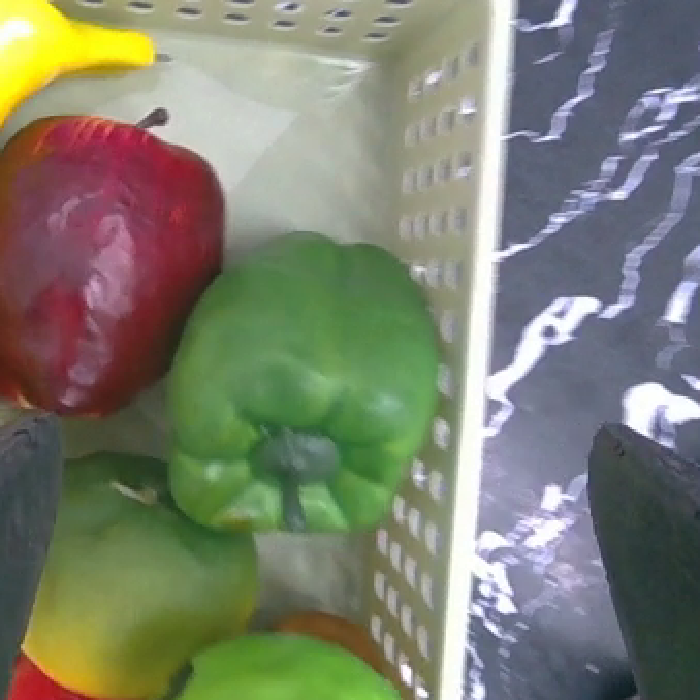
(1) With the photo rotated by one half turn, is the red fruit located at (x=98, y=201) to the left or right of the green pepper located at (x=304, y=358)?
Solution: right
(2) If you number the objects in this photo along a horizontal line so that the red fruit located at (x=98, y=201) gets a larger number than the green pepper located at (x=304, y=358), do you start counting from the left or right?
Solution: right
